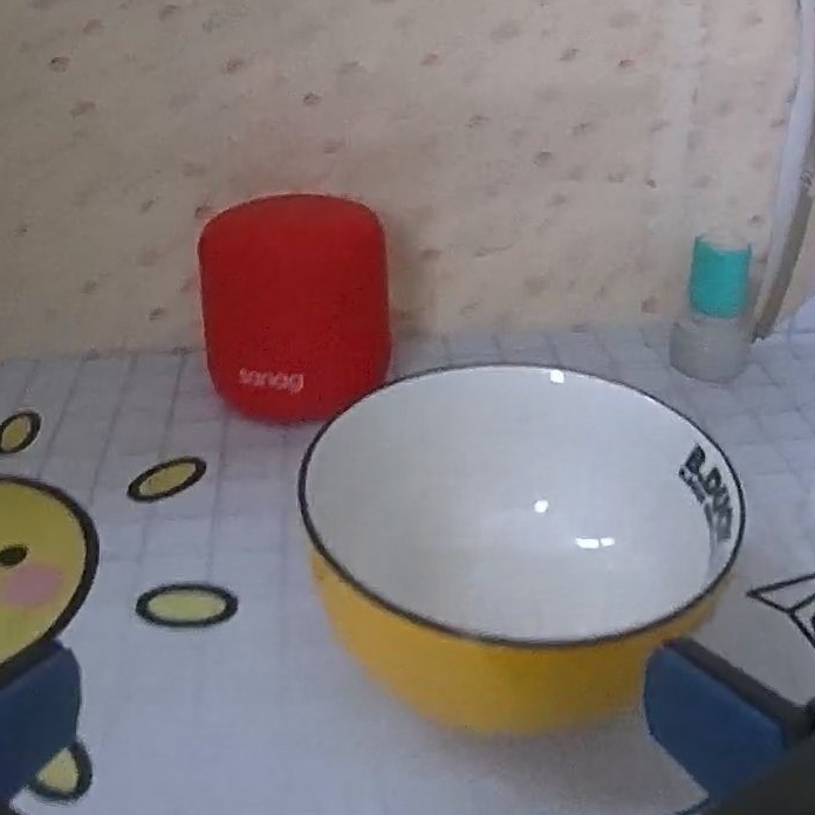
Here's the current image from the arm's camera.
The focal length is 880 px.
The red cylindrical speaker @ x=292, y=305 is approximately 7.5 cm in width.
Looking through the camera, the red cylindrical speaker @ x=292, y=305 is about 32.8 cm away.
